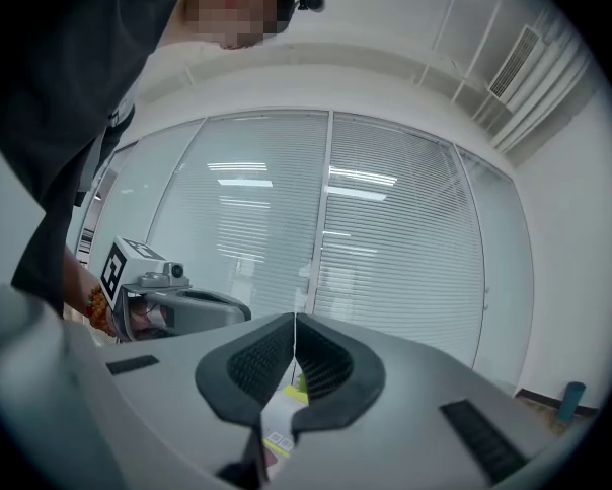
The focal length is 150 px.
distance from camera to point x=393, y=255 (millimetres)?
695 millimetres
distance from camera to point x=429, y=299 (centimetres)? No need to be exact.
63 centimetres
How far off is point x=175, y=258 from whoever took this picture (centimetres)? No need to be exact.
72 centimetres
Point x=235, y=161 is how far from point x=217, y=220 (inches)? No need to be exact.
16 inches
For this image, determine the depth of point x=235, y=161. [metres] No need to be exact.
0.86 metres
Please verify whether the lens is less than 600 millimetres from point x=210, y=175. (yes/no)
no
